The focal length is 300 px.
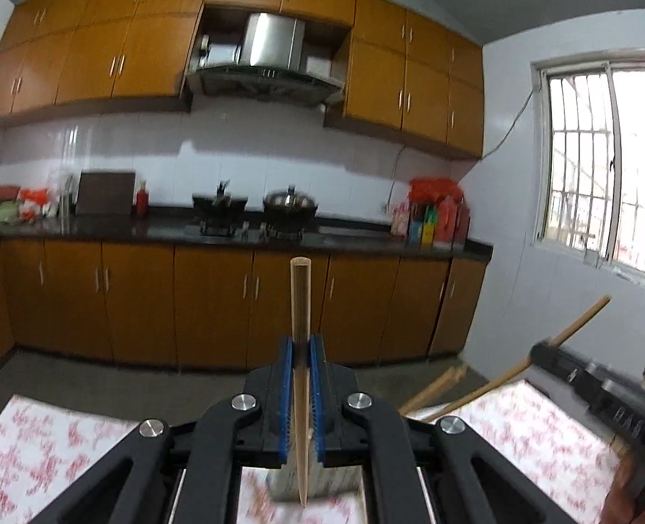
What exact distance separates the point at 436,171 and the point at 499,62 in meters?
1.080

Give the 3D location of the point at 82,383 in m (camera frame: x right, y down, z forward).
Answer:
(-1.231, 0.632, 1.082)

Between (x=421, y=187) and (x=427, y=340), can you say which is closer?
(x=427, y=340)

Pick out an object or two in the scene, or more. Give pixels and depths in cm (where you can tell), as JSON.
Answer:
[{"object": "pale perforated utensil holder", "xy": [327, 482], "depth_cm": 31.4}, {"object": "floral tablecloth", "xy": [35, 448]}, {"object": "wooden chopstick", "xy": [301, 331], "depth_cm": 11.4}]

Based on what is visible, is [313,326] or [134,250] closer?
[134,250]

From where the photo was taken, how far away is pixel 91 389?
107.4cm

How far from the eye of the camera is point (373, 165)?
2.059 meters

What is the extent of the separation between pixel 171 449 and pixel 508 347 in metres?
2.080

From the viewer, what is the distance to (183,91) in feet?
4.263

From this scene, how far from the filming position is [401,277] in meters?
1.671

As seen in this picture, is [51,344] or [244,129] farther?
[244,129]

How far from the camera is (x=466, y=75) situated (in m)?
1.712

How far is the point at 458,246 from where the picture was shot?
2013mm

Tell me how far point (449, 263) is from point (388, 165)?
2.768ft

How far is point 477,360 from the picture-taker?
1883 mm

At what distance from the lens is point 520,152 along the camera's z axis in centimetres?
157.1

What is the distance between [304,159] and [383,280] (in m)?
0.944

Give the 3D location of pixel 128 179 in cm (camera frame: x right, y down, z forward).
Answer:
(-120.4, -53.0, 154.9)
